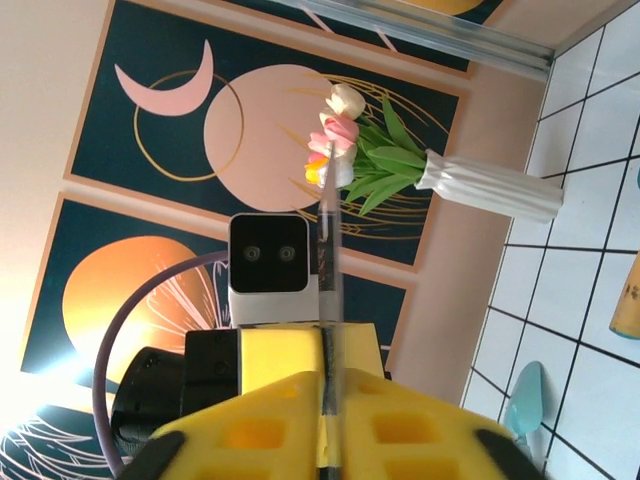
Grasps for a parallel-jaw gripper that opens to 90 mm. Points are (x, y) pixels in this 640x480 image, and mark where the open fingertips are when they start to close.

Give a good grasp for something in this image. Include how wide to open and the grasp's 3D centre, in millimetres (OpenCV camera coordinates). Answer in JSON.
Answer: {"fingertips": [[517, 440], [556, 389]], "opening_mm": 87, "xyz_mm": [242, 192, 438]}

